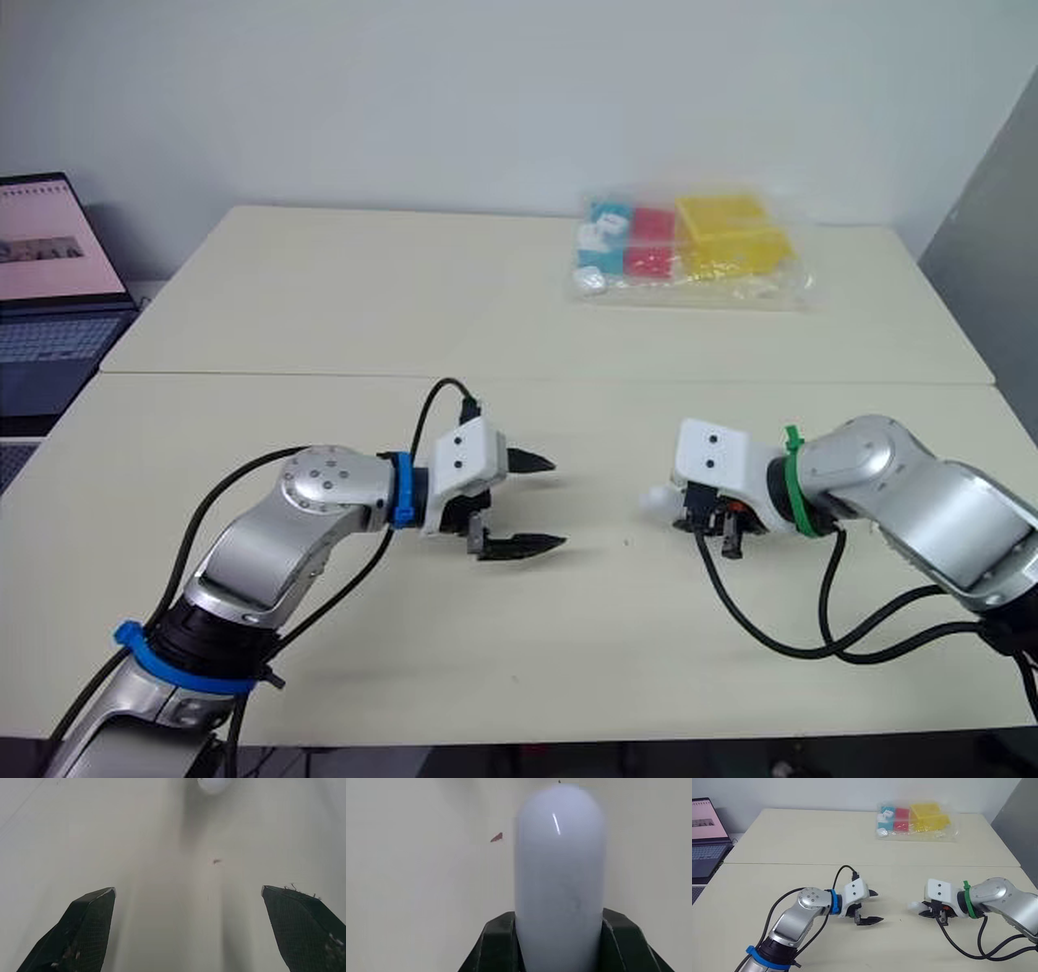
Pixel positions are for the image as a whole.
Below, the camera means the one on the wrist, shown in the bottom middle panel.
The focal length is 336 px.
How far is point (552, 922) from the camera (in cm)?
7.3
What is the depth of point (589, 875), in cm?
7.2
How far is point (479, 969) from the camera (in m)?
0.067
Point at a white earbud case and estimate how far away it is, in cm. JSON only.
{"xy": [558, 878], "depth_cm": 7.1}
